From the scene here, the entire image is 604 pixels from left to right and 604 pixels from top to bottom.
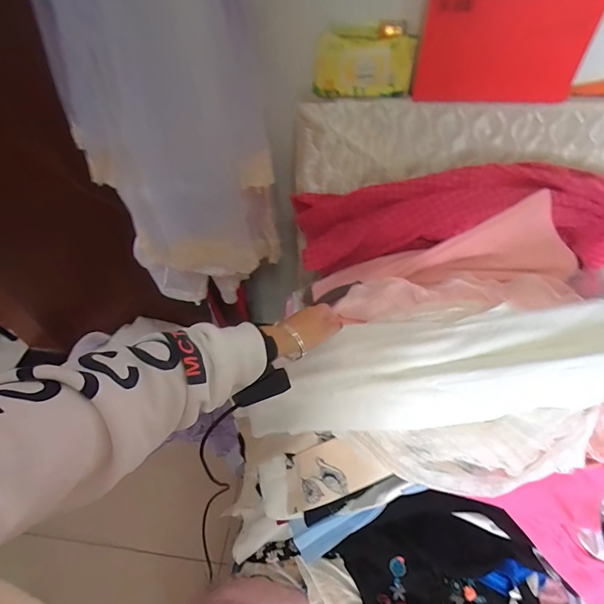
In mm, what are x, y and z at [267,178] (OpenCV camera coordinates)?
(-68, -245, 753)

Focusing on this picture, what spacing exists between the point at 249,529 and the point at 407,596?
272 mm

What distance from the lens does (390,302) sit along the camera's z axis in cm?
64.8

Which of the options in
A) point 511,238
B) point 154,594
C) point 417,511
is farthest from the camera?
point 154,594

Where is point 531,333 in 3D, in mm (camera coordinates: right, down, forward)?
(333, 46, 551)

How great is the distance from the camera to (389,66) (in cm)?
72.9

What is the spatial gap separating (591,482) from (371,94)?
31.06 inches

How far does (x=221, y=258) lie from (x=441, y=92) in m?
0.583

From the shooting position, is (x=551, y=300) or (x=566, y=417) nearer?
(x=566, y=417)

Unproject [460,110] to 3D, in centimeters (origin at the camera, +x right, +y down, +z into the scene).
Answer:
(32.4, -39.0, 77.4)

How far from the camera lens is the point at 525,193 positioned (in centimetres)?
71.6

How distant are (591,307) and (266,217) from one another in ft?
1.976

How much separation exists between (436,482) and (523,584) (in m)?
0.263

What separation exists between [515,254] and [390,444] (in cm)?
44.4

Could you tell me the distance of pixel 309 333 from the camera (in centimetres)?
50.9

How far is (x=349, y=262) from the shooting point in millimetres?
847

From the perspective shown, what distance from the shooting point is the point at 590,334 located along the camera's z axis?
21.31 inches

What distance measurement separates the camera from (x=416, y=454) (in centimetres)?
55.0

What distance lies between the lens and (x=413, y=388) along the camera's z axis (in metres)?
0.542

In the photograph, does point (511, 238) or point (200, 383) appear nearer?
point (200, 383)

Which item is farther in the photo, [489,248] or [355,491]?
[489,248]

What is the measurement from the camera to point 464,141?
0.799 metres

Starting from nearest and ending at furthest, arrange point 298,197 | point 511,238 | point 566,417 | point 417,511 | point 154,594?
point 566,417, point 417,511, point 511,238, point 298,197, point 154,594
